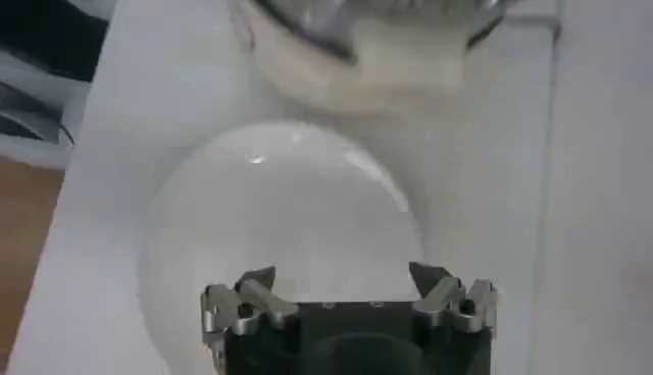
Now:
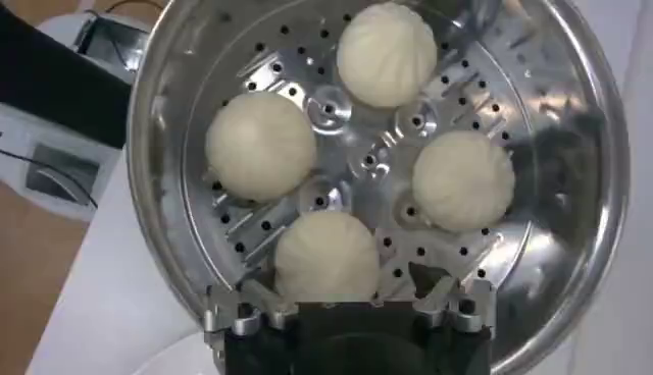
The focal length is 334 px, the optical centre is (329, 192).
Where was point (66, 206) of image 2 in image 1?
[33, 147]
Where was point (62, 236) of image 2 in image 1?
[28, 197]
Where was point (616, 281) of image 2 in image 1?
[574, 80]
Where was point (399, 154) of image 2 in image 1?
out of view
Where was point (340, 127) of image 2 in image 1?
out of view
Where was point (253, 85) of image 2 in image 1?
out of view
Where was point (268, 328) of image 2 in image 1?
on the gripper
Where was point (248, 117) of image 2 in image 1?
out of view
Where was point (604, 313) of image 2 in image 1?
[568, 106]
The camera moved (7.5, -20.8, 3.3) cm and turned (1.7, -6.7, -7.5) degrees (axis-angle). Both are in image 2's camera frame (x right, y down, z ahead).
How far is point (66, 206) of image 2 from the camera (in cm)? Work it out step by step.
Same point in image 1: (33, 147)
Lens distortion: small
Without the rotation = (33, 147) rotated by (-1.7, 6.7, 7.5) degrees = (104, 128)
Shift in y = 128 - 206 = -78 px
Pixels from centre = 128 - 192 = -64 px
Depth = (focal length · move down - pixels from centre · move ahead) / shift = (334 · (-20.8) - (-64) · 3.3) / (-78) = (-6947.2 - (-211.2)) / (-78) = -6736 / (-78) = 86.4 cm
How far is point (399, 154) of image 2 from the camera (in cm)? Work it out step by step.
Same point in image 1: out of view, so can't triangulate
Depth ≈ 26.1 cm
